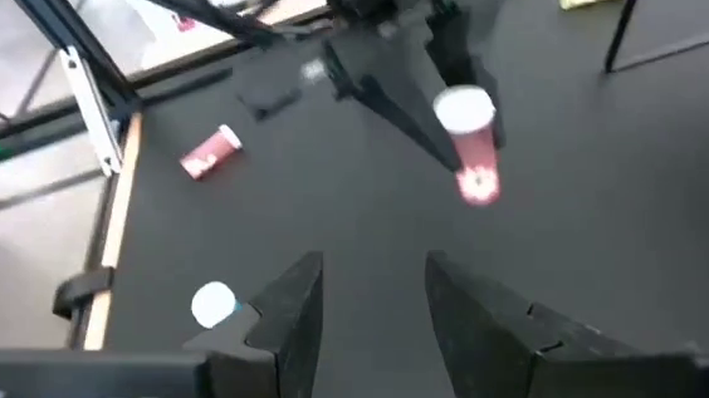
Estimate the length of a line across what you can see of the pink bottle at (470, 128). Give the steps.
Physical span ≈ 6.5 cm
Edges: (457, 86), (493, 200)
Span in pixels = sqrt((493 - 457)^2 + (200 - 86)^2) = 120 px
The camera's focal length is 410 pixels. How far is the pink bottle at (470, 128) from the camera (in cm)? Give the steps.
Distance = focal length * physical span / span in pixels = 410 * 6.5 / 120 = 22.2 cm
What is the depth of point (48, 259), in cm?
166.3
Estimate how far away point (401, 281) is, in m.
0.305
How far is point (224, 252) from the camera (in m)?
0.364
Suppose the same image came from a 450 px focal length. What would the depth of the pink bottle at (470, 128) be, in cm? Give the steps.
Distance = focal length * physical span / span in pixels = 450 * 6.5 / 120 = 24.4 cm
